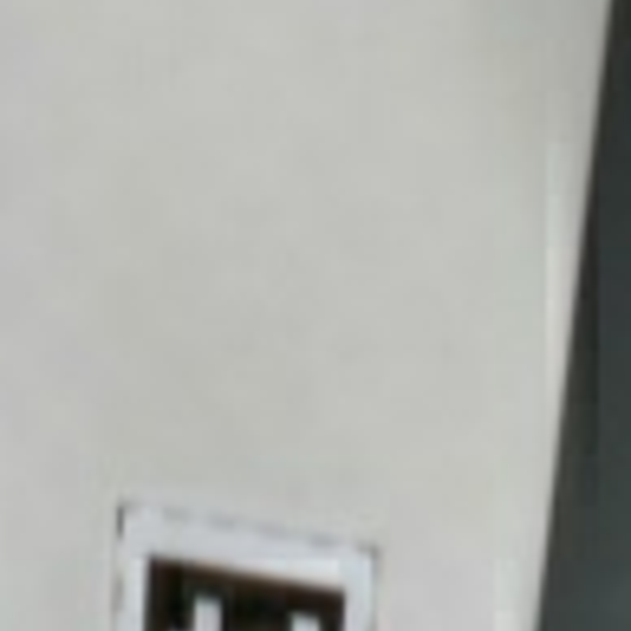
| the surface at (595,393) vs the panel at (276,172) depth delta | 1.5 inches |
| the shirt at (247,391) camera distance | Not in this picture |
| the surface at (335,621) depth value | 4.1 inches |
